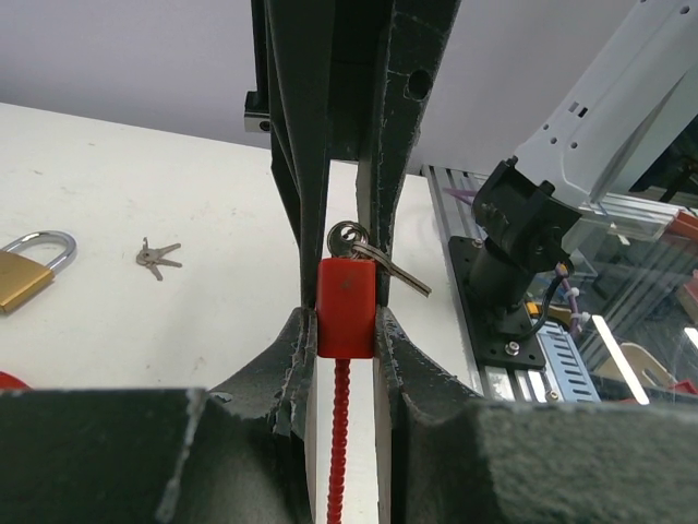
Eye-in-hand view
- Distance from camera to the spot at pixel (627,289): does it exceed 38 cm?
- yes
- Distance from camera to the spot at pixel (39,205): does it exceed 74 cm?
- no
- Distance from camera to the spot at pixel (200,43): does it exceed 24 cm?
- yes
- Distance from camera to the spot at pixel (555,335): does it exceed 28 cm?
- yes
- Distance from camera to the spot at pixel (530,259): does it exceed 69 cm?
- no
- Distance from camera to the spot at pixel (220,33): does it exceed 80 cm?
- no
